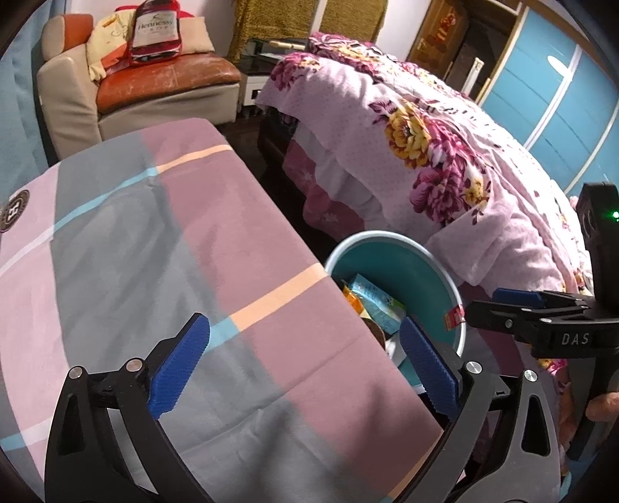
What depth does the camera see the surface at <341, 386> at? The estimated depth of the surface at <341, 386> from the camera is 6.3 inches.
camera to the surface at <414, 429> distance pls Measured from the camera, the surface at <414, 429> is 5.7 inches away.
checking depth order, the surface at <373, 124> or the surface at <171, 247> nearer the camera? Of the two, the surface at <373, 124> and the surface at <171, 247>, the one nearest the camera is the surface at <171, 247>.
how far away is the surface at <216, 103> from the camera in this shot The camera sees the surface at <216, 103> at a depth of 33.2 inches.
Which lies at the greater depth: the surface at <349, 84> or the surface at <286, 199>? Of the surface at <349, 84> and the surface at <286, 199>, the one sitting further away is the surface at <286, 199>.
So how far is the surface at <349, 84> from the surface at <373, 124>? The distance of the surface at <349, 84> from the surface at <373, 124> is about 5.1 inches.
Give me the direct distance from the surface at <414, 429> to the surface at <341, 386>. The Euclidean distance from the surface at <414, 429> to the surface at <341, 386> measures 3.4 inches.
